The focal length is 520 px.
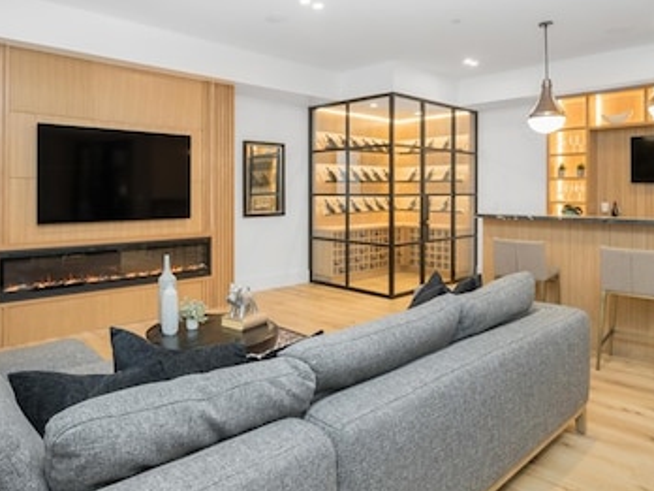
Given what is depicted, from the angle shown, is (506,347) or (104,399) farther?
(506,347)

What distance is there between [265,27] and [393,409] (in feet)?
12.9

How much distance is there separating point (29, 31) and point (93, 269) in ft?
6.89

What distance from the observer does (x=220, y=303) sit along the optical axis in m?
5.59

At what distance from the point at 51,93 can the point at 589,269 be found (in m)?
4.57

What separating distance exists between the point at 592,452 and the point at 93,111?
4.28 meters

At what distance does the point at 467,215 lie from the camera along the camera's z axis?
299 inches

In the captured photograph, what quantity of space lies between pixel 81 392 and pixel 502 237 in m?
4.03

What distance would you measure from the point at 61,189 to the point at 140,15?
5.36ft

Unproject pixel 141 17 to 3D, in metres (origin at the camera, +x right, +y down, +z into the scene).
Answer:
(-1.61, -1.97, 4.18)

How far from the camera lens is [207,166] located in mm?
5334

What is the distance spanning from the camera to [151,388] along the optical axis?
4.18 ft

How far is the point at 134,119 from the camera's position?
4.66 m

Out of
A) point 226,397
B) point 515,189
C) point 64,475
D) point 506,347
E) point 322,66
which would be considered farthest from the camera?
point 515,189

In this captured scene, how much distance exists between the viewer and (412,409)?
171 cm

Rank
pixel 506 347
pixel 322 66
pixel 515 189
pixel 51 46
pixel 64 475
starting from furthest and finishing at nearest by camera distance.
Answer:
pixel 515 189, pixel 322 66, pixel 51 46, pixel 506 347, pixel 64 475

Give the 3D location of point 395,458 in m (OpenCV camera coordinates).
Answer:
(0.18, 0.61, 1.64)

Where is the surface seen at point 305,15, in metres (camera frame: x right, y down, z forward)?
(-0.20, -1.99, 4.34)

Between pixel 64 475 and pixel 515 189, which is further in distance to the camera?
pixel 515 189

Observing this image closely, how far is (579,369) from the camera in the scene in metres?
2.84

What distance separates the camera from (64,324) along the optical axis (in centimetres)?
440

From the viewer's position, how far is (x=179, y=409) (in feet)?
4.05

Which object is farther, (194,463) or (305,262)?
(305,262)
